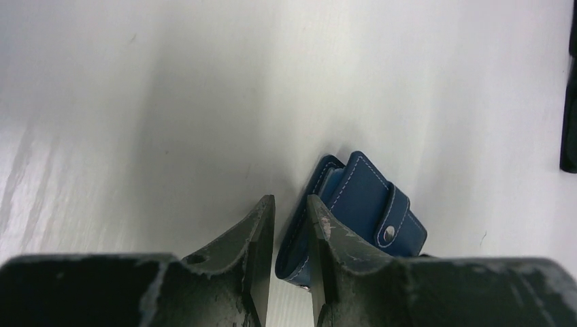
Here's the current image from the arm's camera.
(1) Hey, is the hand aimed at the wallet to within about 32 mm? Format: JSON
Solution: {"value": false}
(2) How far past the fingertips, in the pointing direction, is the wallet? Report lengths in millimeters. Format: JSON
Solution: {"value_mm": 8}
